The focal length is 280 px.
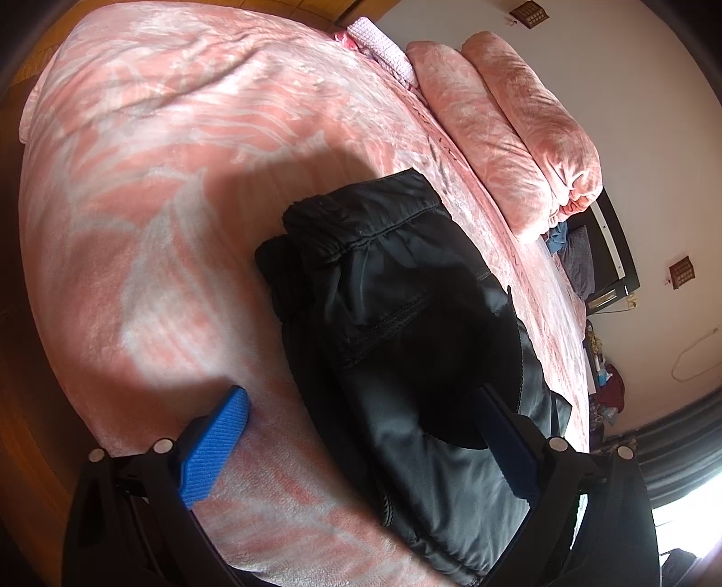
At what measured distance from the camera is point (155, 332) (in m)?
0.09

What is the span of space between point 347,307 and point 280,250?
0.04 metres

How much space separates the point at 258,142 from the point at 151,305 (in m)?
0.13

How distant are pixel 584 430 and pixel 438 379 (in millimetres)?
883

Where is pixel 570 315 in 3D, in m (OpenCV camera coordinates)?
(0.908, 0.037, 0.952)

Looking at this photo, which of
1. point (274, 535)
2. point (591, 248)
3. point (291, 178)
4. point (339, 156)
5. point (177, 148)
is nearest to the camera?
point (274, 535)

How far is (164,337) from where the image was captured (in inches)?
3.43

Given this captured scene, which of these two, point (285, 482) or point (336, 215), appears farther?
point (336, 215)

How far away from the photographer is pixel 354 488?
0.353ft

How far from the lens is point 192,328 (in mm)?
96

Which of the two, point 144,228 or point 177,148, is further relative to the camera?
point 177,148

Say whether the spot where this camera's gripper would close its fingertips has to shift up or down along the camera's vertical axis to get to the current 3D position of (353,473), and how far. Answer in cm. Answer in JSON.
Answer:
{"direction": "down", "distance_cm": 3.6}

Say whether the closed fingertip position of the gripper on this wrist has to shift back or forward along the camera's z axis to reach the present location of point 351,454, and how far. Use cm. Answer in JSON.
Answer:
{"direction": "back", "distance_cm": 2.9}

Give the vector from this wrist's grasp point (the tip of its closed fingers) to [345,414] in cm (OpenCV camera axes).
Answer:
(-0.6, 0.8, -2.6)

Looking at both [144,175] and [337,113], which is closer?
[144,175]

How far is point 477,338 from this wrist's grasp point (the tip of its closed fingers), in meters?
0.07

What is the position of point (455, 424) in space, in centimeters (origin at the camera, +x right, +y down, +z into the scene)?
(4.2, 5.3, 11.1)

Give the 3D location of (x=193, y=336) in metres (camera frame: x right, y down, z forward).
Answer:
(-0.066, 0.012, 0.096)

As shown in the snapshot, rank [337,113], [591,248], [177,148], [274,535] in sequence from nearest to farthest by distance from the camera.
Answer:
[274,535] < [177,148] < [337,113] < [591,248]

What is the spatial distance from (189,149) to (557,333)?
2.632 feet

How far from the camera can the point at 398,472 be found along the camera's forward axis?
0.10 m

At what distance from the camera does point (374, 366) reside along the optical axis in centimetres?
10.4

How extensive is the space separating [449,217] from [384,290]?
105 mm

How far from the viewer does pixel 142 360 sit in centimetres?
7.8

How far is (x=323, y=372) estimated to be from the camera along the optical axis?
0.11 metres

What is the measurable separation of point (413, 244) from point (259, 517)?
0.15 metres

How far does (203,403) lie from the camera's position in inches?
3.49
